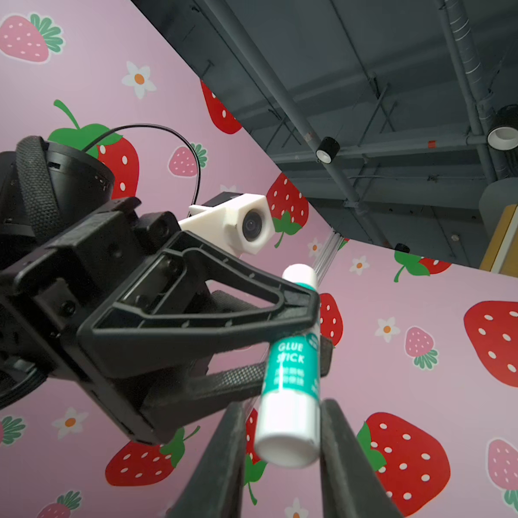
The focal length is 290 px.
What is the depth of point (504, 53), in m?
1.94
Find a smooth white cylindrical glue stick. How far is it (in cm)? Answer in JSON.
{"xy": [286, 445], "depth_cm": 7.9}
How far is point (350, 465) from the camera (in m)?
0.07
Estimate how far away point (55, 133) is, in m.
0.51
